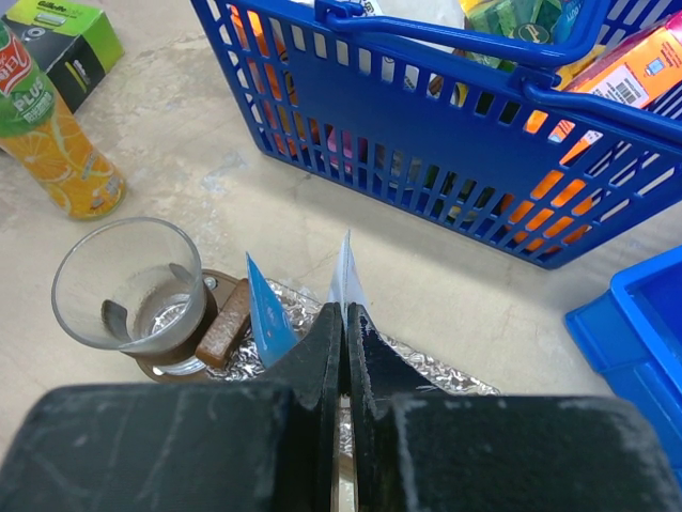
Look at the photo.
How much distance separates the camera from the surface at (479, 87)? A rough figure will do.
The camera is separated from the surface at (479, 87) by 23 cm.
Estimate the distance between the camera and the blue tube at pixel (268, 321). A rough figure will do.
The blue tube at pixel (268, 321) sits 19 cm from the camera.
is the surface at (73, 326) closer than 15 cm to the camera
Write 1 for yes and 0 for no.
0
Would you say the pale tube at pixel (344, 267) or the blue basket at pixel (427, 118) is farther from the camera?
Of the pale tube at pixel (344, 267) and the blue basket at pixel (427, 118), the one sitting further away is the blue basket.
